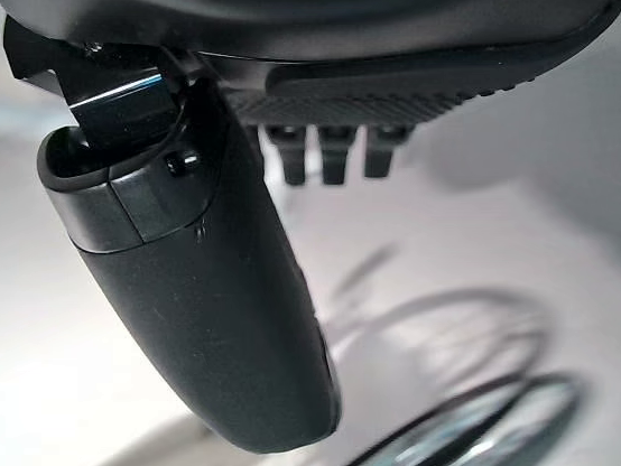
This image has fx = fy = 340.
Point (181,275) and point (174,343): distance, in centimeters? roughly 1.6 cm
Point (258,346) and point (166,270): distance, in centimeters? roughly 2.8 cm
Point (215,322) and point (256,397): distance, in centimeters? roughly 2.3 cm
